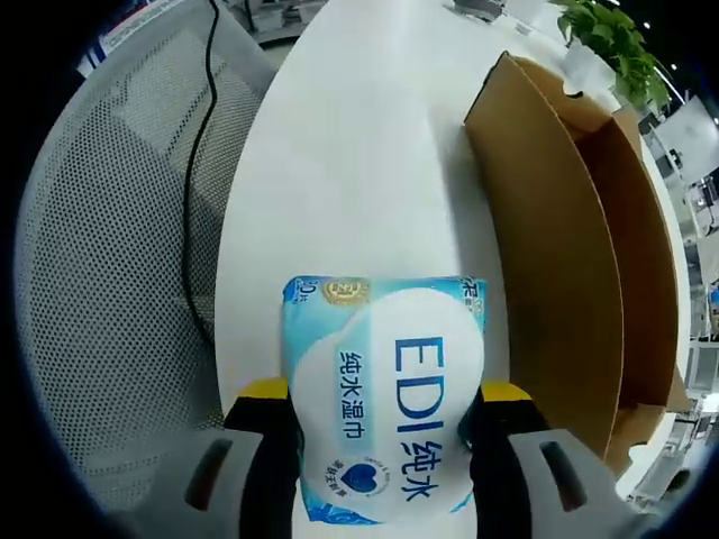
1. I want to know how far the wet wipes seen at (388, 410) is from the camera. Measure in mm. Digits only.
69
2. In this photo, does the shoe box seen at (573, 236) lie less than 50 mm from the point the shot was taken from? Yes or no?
no
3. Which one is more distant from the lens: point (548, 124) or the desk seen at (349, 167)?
desk seen at (349, 167)
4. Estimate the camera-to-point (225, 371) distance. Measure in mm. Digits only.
120
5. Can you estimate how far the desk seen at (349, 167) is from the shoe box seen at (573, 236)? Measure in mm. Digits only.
144
